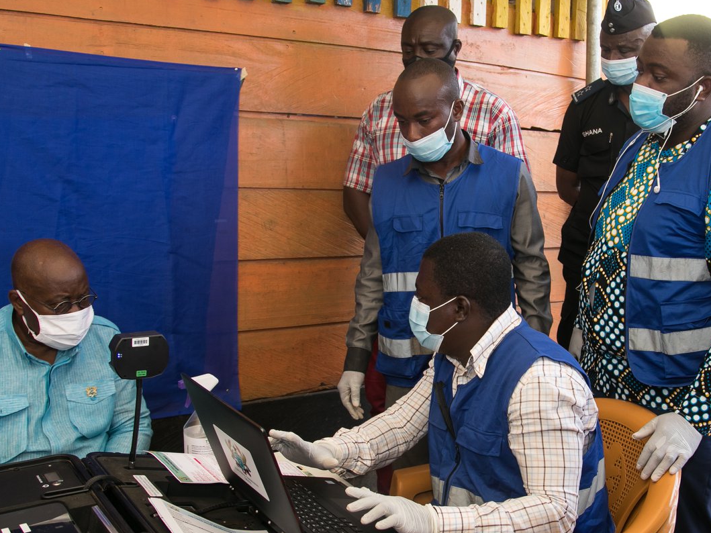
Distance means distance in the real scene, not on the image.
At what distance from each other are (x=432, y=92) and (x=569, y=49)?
1.72m

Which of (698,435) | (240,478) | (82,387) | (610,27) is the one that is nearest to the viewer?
(240,478)

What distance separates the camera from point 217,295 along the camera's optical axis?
3243 mm

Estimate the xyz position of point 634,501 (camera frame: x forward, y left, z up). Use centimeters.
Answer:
(197, -70, -59)

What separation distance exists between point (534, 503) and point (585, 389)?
0.29 m

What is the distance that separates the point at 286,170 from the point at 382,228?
0.76 meters

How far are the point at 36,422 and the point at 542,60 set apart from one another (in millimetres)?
2741

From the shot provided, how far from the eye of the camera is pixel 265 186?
3.31 meters

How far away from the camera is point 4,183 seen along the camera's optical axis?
9.32 ft

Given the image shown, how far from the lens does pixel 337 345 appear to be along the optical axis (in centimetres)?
355

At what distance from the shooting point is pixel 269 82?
3266 mm

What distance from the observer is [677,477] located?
6.23 feet

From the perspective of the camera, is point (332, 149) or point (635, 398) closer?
point (635, 398)

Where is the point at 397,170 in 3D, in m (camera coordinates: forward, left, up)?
(2.76, -0.15, 0.32)

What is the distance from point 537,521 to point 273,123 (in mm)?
2089

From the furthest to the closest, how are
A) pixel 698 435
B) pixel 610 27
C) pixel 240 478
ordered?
1. pixel 610 27
2. pixel 698 435
3. pixel 240 478

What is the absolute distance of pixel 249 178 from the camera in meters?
3.28

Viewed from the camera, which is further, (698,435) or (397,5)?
(397,5)

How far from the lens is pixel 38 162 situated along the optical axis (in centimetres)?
289

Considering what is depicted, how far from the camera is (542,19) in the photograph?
12.6 feet

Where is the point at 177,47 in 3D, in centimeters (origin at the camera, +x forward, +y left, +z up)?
(308, 64, 80)

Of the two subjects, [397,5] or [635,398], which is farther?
[397,5]

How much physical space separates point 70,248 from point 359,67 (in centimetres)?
145
